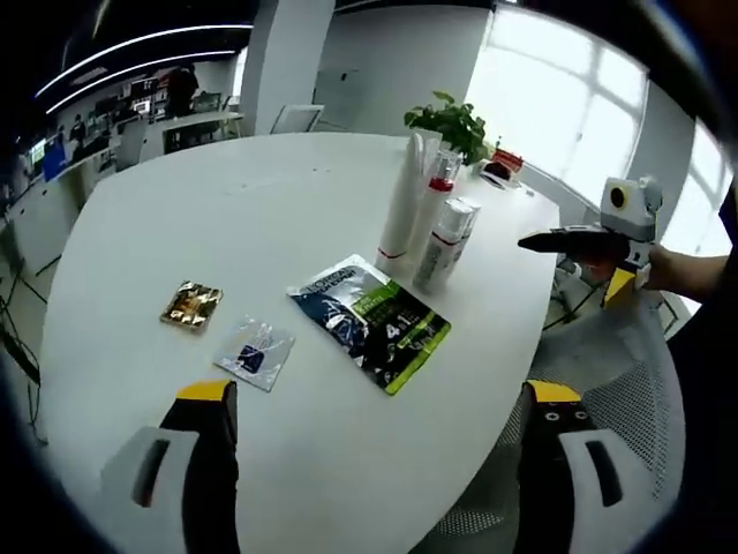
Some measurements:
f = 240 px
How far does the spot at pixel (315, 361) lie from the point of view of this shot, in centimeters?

The spot at pixel (315, 361) has a depth from the camera of 21.2 cm.

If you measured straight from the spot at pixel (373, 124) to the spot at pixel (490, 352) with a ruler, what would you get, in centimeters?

Straight-line distance, the spot at pixel (373, 124) to the spot at pixel (490, 352): 309.0 cm.

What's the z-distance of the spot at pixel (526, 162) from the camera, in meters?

Seen from the camera, the spot at pixel (526, 162) lies at a depth of 1.833 m.

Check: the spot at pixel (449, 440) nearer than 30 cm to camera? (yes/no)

yes

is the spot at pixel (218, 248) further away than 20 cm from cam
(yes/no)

yes

